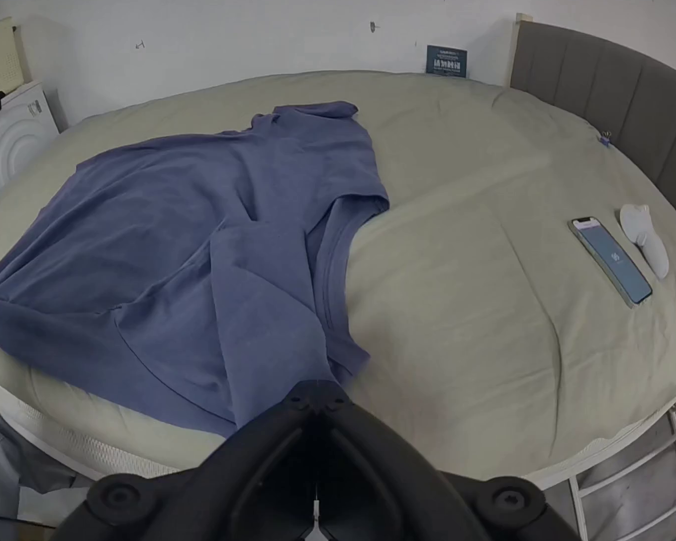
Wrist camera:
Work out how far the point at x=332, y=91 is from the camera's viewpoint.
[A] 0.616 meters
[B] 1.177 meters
A
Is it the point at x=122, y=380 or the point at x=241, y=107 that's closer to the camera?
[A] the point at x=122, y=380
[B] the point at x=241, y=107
A
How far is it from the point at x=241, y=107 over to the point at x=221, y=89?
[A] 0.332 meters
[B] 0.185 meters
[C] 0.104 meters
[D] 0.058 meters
A
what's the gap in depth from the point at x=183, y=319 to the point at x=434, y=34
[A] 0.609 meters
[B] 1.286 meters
A
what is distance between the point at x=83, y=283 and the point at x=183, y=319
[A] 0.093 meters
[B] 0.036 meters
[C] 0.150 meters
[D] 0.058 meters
C
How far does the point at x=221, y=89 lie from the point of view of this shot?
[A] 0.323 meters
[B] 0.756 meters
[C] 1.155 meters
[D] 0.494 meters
B
